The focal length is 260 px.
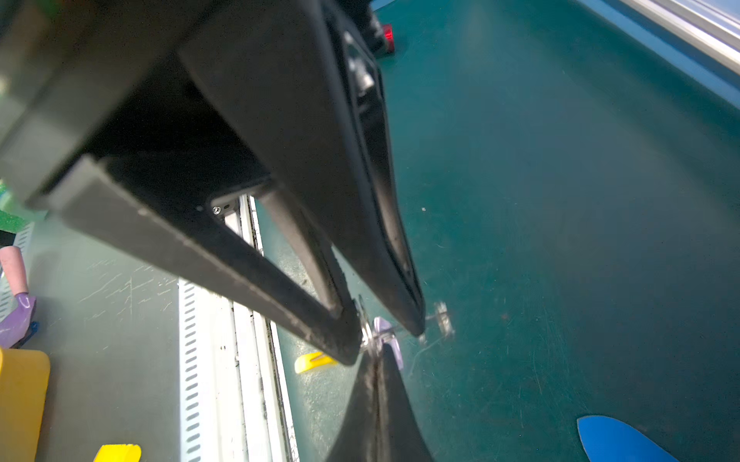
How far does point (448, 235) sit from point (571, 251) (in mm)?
151

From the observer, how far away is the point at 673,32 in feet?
1.160

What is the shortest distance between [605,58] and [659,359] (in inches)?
17.02

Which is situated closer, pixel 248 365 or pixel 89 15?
pixel 89 15

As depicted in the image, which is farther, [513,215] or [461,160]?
[461,160]

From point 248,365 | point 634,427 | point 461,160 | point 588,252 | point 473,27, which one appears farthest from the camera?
point 473,27

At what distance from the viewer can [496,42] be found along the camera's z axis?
1.630 ft

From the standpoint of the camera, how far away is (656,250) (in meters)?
0.311

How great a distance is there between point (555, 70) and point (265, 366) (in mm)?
630

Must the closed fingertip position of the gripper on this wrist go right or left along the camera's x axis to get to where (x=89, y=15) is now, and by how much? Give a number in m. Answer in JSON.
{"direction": "left", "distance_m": 0.038}

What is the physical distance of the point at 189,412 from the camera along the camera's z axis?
338 mm

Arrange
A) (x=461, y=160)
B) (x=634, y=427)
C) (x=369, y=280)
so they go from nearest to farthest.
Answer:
(x=369, y=280) < (x=634, y=427) < (x=461, y=160)

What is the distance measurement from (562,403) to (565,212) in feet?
0.692

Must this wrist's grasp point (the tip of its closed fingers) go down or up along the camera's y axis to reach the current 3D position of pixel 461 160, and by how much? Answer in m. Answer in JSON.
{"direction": "up", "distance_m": 0.125}

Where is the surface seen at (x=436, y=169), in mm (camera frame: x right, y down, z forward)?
(101, -61, 413)

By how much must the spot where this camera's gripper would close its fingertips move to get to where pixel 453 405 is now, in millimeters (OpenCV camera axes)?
(91, 154, 195)

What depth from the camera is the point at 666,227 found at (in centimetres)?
31.9

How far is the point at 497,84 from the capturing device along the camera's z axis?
45.7cm

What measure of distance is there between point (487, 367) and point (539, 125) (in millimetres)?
341

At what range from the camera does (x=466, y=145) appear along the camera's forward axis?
0.420 metres

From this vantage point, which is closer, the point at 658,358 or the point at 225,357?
the point at 658,358

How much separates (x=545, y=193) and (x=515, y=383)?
233mm

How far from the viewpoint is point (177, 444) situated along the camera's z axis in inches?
12.83

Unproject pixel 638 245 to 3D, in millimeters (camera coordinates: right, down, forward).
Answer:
(326, 41, 317)

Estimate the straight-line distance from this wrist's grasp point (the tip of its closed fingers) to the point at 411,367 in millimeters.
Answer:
256

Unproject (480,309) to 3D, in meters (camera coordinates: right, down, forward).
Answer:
(0.134, 0.115, 0.322)

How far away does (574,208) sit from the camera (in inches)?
13.74
